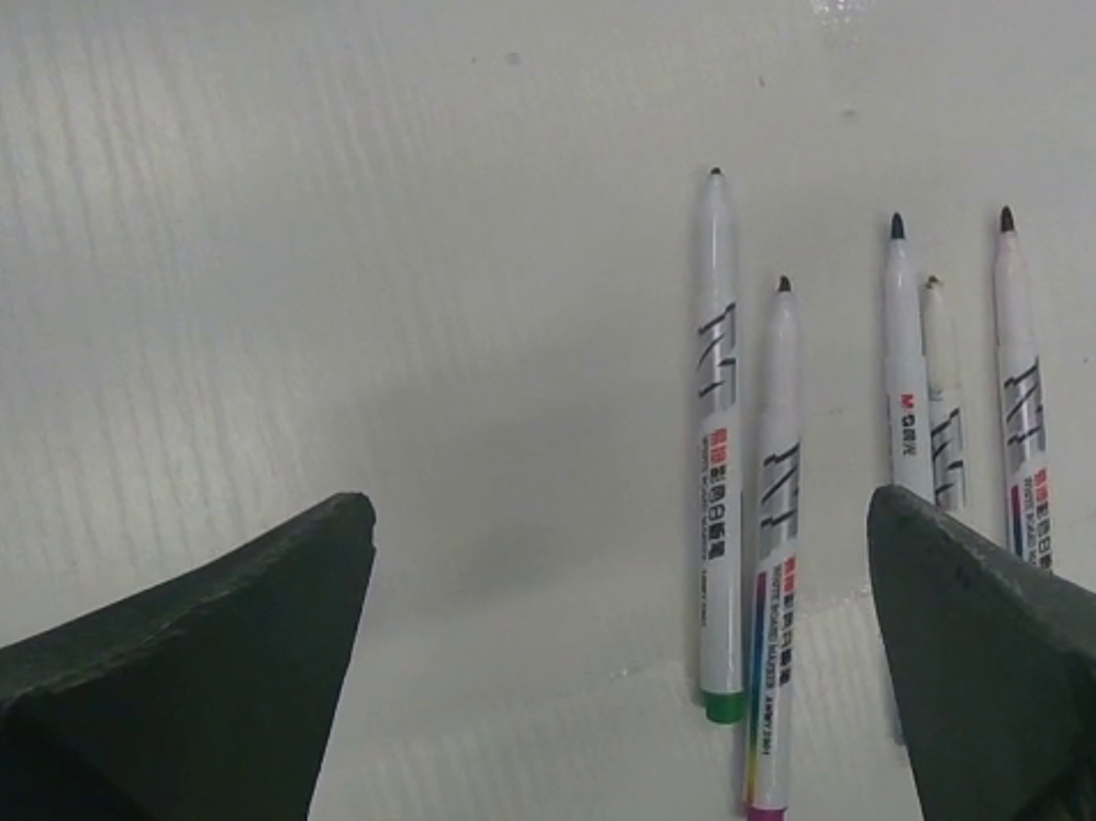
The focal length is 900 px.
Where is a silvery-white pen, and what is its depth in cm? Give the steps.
Location: (718, 443)
Edges: (714, 168), (723, 723)
Size in pixels = sqrt((723 - 714)**2 + (723 - 168)**2) = 555 px
True size ~ 13.1 cm
Distance = focal length * true size / size in pixels = 900 * 13.1 / 555 = 21.2 cm
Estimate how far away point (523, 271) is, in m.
0.21
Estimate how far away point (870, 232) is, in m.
0.23
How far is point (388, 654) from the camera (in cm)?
19.7
